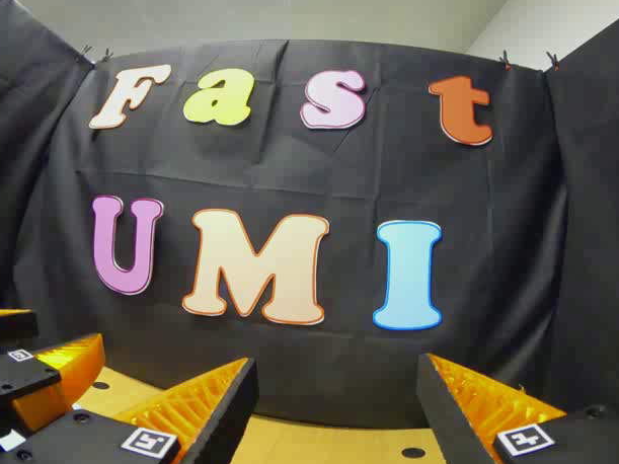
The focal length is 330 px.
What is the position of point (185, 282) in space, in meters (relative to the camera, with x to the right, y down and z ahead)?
(-0.320, 0.148, 0.790)

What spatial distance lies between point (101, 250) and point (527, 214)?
1.228 metres

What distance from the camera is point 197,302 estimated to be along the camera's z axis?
77.8 centimetres

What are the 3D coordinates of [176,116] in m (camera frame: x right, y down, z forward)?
(-0.431, -0.409, 0.915)

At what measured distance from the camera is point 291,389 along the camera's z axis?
733mm

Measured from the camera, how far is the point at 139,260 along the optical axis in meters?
0.799

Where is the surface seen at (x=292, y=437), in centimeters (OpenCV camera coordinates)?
(-5.8, 58.6, 66.9)

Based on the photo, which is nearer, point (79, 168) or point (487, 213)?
point (487, 213)

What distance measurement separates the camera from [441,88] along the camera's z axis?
2.890ft

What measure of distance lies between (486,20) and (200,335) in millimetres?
2789

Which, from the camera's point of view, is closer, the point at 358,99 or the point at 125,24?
the point at 358,99

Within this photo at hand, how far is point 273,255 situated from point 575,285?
32.76 inches

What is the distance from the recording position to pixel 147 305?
2.577 ft

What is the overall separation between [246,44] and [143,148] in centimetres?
56.4

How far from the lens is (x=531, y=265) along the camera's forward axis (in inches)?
29.60

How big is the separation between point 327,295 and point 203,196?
43.7 cm

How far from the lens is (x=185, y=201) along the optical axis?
83.5cm

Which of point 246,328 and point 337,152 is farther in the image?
point 337,152

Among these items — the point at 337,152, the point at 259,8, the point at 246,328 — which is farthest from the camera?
the point at 259,8

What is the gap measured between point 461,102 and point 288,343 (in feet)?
3.074

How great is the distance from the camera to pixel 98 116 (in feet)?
3.106

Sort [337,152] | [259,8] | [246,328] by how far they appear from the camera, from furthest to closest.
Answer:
[259,8], [337,152], [246,328]

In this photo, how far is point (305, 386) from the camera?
28.79 inches
